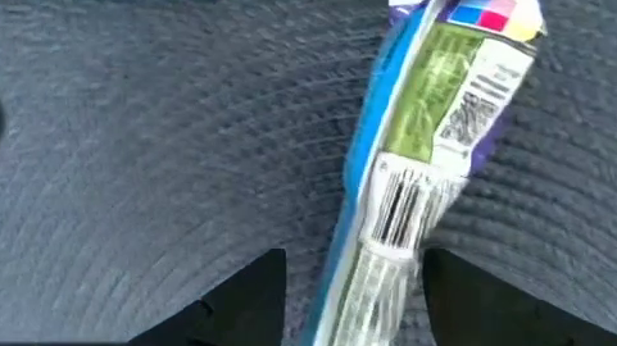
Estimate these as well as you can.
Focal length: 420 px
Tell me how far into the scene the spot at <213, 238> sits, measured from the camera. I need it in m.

Roughly 0.127 metres from the viewpoint.

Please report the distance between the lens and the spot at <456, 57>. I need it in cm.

The camera is 9.1 centimetres from the spot at <456, 57>.

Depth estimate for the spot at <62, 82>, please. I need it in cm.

The spot at <62, 82> sits about 12.3 centimetres away.

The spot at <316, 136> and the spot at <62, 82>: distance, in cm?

Somewhere around 7.5 centimetres.

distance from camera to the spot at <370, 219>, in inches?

Around 3.8 inches.

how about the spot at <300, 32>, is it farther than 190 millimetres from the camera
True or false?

false

